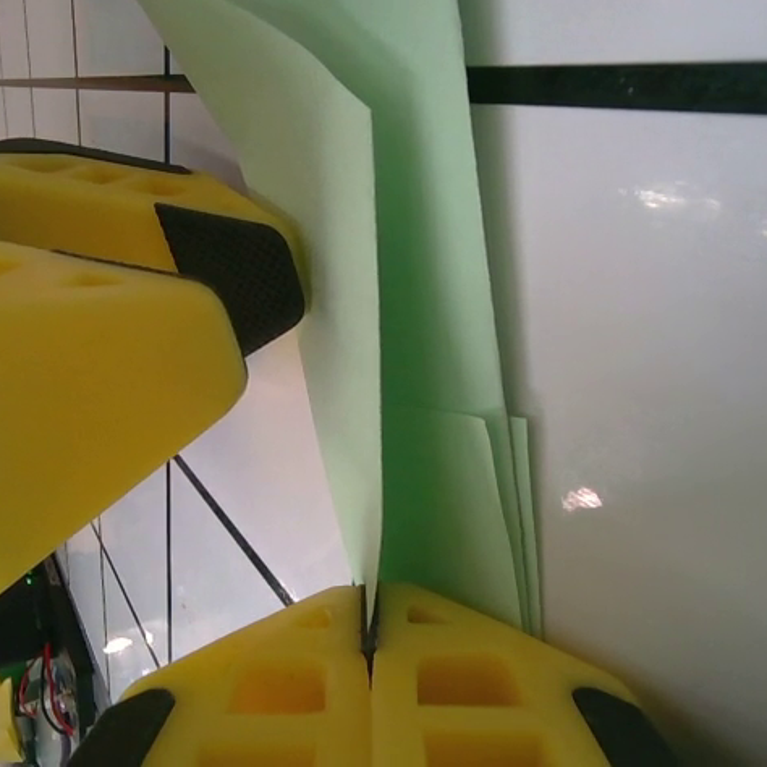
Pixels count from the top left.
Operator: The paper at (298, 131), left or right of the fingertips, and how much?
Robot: 11 mm to the left
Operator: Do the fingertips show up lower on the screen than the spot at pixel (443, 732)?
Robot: no
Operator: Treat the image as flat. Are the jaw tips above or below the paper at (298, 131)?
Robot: below
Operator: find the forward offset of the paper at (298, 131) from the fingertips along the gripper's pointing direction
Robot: approx. 34 mm
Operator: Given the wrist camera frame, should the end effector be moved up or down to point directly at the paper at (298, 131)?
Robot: up
